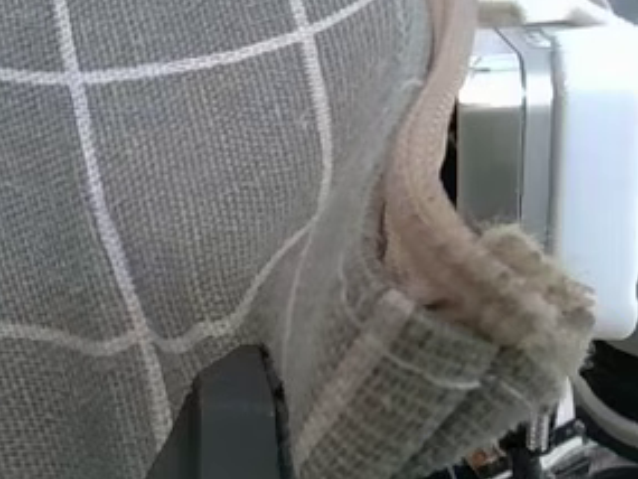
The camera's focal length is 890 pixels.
### The grey plaid pouch located at (3,325) — depth? Use centimeters. A rough figure will do. Format: JSON
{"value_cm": 9}

### Is the gap between the camera and the spot at (106,207) smaller than 20 cm? Format: JSON
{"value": true}

### Depth check: which is nearer the camera, the spot at (249,404) or the spot at (240,119)? Format: JSON
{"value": "spot at (249,404)"}

### If I'm looking through this camera, how far away is the spot at (574,227)? Use centimeters. A rough figure will do. Format: JSON
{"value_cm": 12}

### Depth of the spot at (106,213) from the viewer? Use centimeters. A rough figure will do. Format: JSON
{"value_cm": 11}

